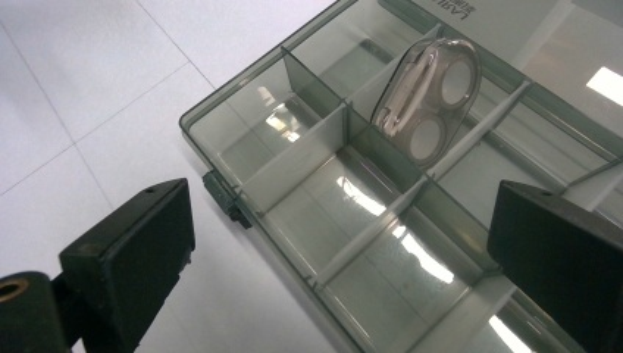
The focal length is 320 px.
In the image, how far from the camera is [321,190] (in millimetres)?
173

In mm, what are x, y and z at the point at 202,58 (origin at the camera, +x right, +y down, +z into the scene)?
(-75, -81, 219)

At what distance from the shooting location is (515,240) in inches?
3.31

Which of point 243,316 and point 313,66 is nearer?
point 243,316

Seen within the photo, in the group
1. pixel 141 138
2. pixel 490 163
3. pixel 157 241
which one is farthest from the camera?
pixel 141 138

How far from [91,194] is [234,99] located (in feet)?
0.363

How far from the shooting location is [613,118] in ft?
0.560

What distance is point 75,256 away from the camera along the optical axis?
0.056 m

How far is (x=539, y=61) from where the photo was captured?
187 millimetres

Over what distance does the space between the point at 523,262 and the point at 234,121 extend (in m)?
0.163

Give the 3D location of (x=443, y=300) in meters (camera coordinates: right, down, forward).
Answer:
(0.061, 0.058, 0.147)

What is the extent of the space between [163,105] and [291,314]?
15.2 centimetres

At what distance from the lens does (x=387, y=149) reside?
0.469 feet

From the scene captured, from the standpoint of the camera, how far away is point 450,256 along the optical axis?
6.01 inches

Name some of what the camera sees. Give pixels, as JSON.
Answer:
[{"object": "oval two-window case", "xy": [429, 100]}]

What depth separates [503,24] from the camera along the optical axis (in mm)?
197

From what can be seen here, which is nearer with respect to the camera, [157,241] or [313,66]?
[157,241]

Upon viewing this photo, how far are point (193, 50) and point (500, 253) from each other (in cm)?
21.9
